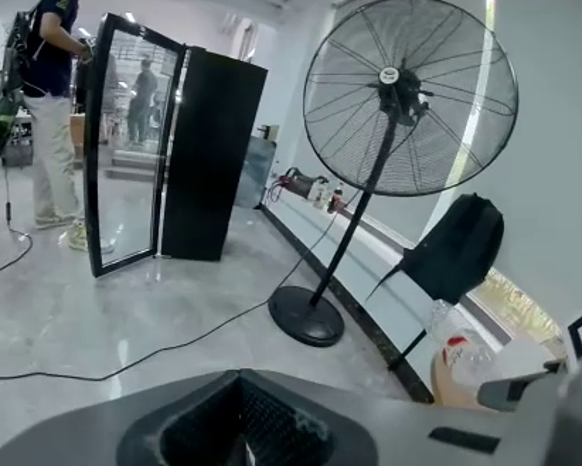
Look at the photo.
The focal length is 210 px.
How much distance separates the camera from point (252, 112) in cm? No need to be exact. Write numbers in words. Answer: Ninety-three centimetres.
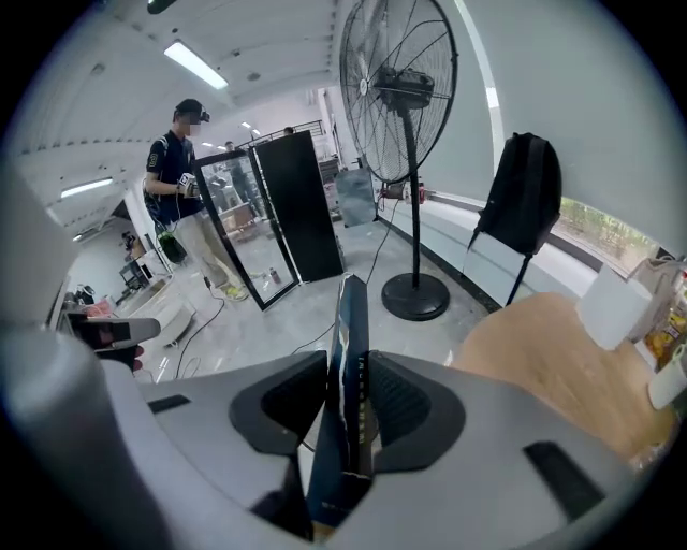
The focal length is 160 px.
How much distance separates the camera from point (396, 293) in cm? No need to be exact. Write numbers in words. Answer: Ninety-three centimetres.
